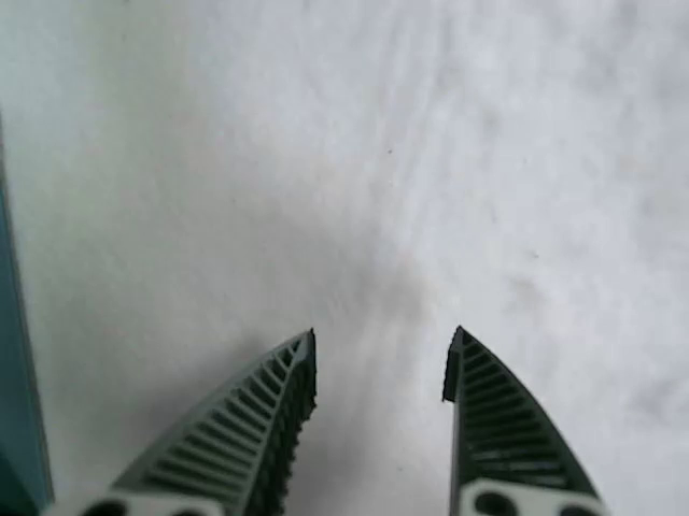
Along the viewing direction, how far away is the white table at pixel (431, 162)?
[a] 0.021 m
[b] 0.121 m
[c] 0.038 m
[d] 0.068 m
b

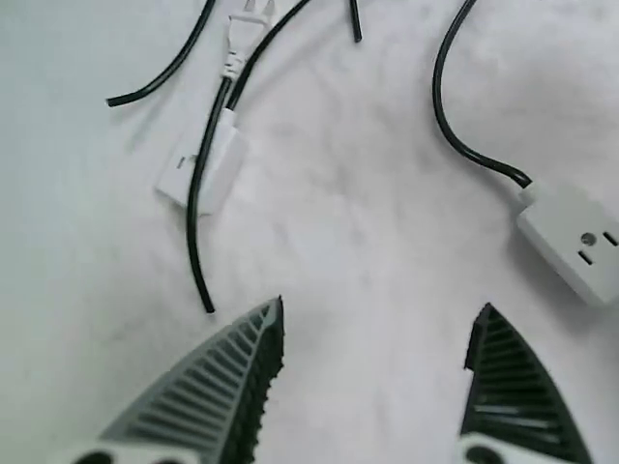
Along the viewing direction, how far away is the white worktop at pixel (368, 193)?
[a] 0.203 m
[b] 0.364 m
a

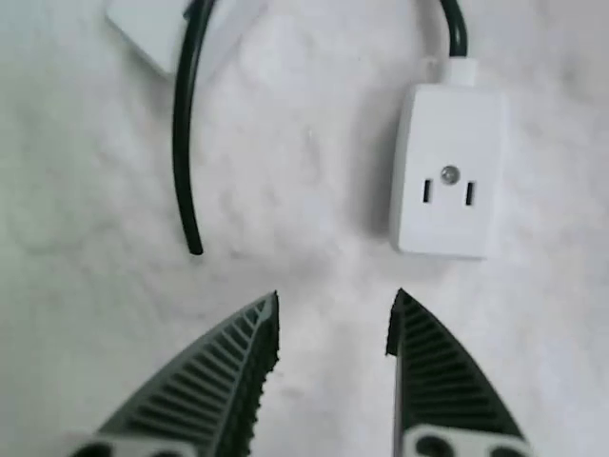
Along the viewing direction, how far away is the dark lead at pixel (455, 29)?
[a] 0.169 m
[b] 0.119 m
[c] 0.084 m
b

